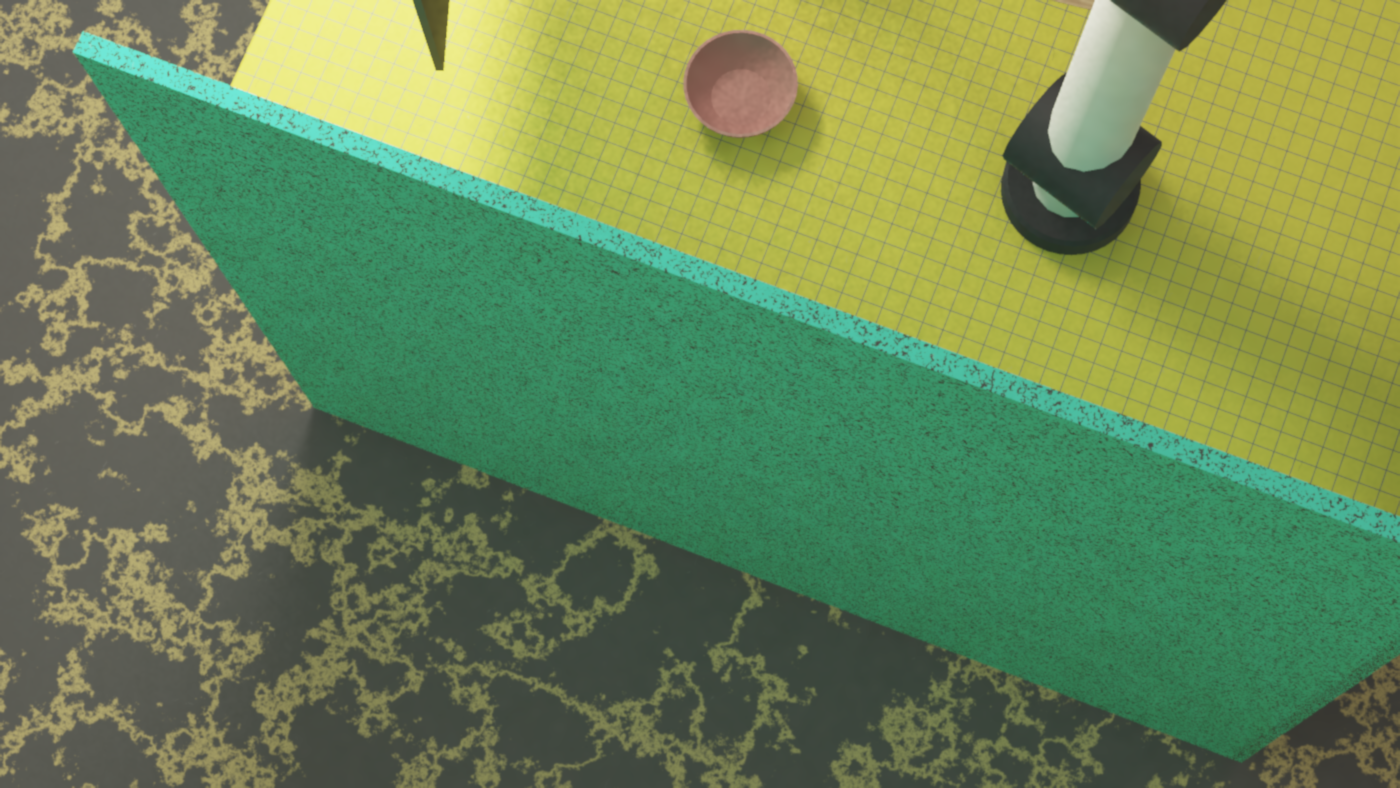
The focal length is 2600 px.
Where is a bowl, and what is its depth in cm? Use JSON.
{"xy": [740, 83], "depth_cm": 253.6}
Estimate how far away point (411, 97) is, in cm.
254.6
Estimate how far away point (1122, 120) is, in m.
2.246
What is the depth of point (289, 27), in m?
2.568
